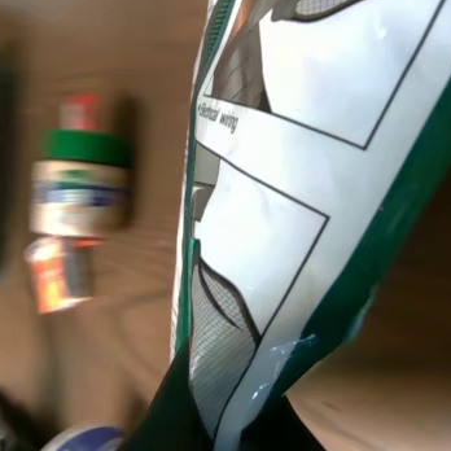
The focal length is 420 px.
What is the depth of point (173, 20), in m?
0.32
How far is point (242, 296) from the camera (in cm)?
7.0
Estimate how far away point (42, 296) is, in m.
0.42
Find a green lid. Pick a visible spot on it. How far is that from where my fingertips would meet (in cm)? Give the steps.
Where the fingertips would meet: pixel (212, 370), depth ~ 9.5 cm
Green lid: pixel (71, 145), depth ~ 31.9 cm
Forward = object depth - fingertip depth = 31.9 - 9.5 = 22.4 cm
Right of the fingertips ~ -10.7 cm
Down from the fingertips ~ -8.8 cm
Distance = sqrt(forward**2 + right**2 + down**2) = sqrt(22.4**2 + (-10.7)**2 + (-8.8)**2) = 26.3 cm
